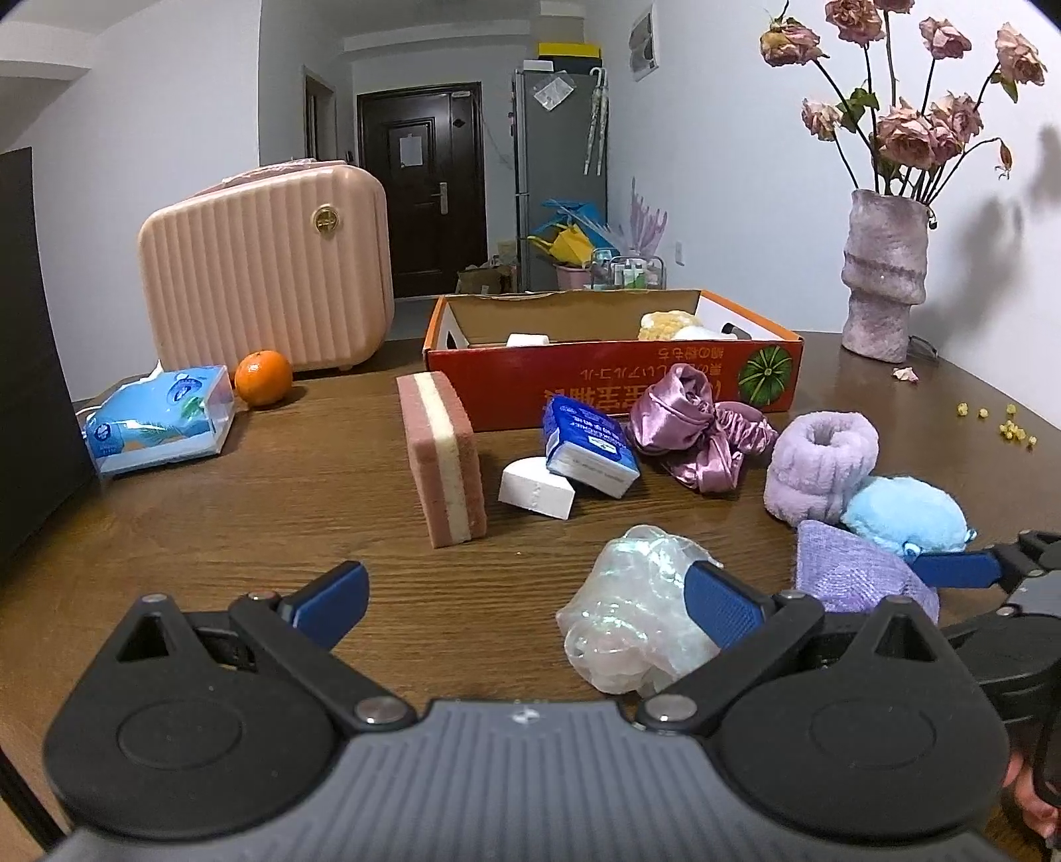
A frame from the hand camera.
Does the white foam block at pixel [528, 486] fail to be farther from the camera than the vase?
yes
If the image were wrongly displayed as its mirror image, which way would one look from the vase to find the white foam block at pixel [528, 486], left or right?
right
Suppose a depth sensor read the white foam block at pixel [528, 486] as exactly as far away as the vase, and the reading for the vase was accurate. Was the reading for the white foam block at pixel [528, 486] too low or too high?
too high
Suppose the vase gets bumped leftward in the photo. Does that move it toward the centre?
yes
